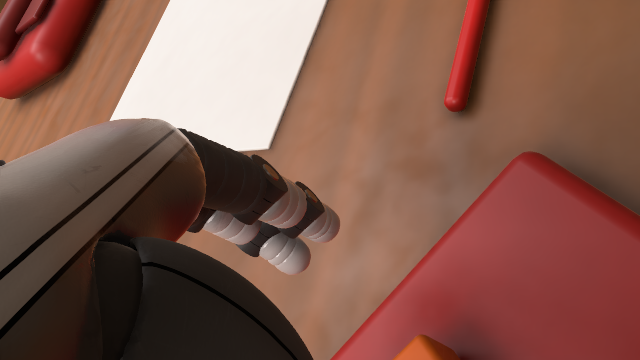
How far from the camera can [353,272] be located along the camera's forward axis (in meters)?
0.273

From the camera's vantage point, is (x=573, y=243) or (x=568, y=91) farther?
(x=568, y=91)

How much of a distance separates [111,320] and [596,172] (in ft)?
0.626

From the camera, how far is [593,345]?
171 millimetres

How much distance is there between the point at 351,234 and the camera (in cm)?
28.5

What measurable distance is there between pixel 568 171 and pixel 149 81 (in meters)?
0.443

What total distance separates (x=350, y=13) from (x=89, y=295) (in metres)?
0.334

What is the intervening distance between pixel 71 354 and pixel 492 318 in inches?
6.21

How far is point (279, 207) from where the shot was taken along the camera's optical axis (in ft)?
0.592

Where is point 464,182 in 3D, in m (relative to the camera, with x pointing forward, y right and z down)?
(0.254, 0.063, 0.001)

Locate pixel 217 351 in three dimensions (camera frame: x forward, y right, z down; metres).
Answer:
(0.083, -0.015, 0.024)

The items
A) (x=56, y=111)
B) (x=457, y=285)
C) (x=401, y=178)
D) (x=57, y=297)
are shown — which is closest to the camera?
(x=57, y=297)

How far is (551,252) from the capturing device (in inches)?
7.61

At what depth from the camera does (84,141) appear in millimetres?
106

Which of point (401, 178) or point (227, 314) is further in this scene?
point (401, 178)

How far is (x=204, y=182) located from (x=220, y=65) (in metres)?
0.361

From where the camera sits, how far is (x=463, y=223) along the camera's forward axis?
0.222m

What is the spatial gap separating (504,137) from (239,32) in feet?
0.937

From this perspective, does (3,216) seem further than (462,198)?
No

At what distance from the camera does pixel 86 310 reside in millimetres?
72

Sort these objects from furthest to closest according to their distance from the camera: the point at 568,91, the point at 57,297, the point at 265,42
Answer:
the point at 265,42 > the point at 568,91 > the point at 57,297

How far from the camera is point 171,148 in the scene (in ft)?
0.398

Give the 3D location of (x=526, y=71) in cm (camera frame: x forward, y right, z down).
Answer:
(26.0, 9.3, -4.9)
